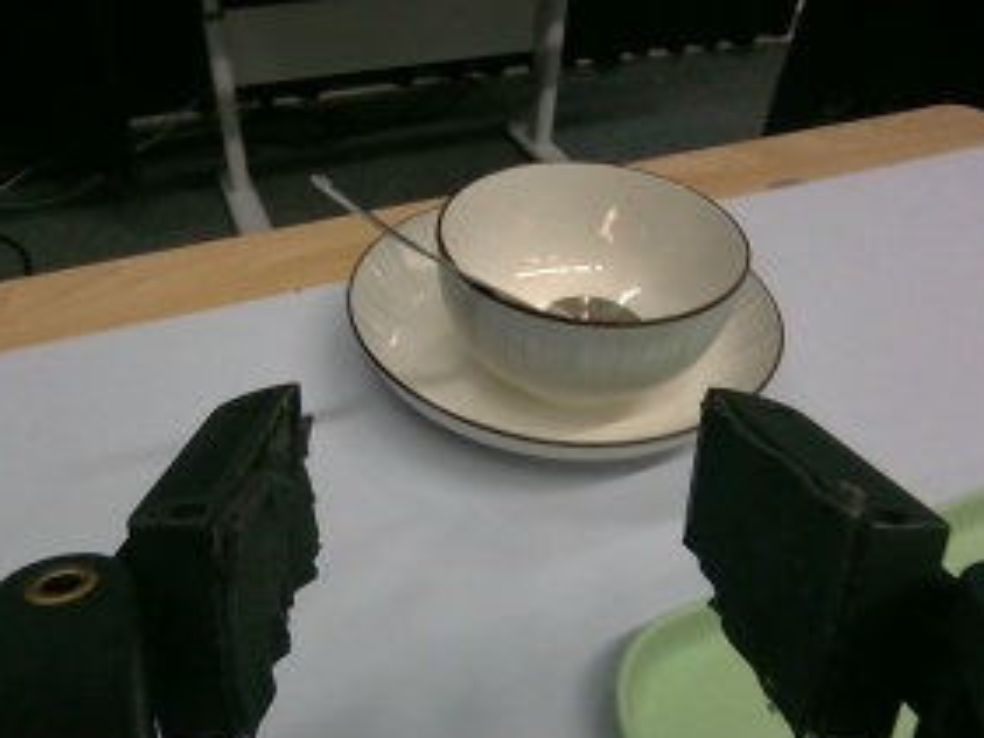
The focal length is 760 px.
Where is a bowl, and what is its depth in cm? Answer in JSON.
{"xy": [593, 239], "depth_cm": 32.6}
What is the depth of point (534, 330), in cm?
25.2
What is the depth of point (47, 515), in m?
0.276
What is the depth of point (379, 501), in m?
0.282
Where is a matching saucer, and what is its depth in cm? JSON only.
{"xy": [439, 379], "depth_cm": 31.9}
